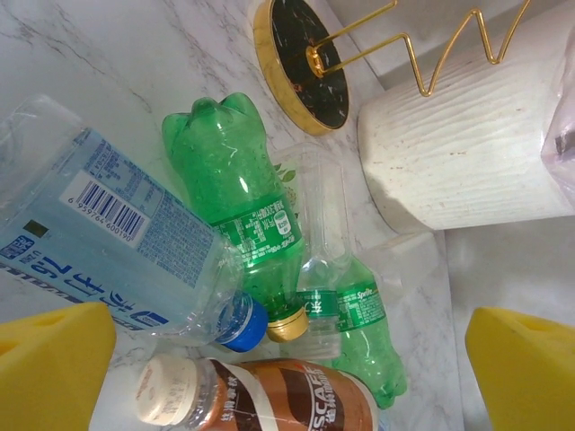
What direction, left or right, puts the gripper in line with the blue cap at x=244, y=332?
Left for the blue cap at x=244, y=332.
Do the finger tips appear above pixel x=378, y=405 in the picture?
Yes.
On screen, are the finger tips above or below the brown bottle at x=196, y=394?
In the image, the finger tips are above the brown bottle at x=196, y=394.
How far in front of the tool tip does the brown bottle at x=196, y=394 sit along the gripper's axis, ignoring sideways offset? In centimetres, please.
3.7 centimetres.
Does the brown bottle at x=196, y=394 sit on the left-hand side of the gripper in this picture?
yes
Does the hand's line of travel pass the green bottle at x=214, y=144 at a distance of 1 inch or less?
no
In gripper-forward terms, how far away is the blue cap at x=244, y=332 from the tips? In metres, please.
Looks like 0.071 metres.
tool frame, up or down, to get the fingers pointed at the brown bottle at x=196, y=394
The gripper should go down.
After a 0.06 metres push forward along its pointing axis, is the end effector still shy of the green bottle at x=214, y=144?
yes
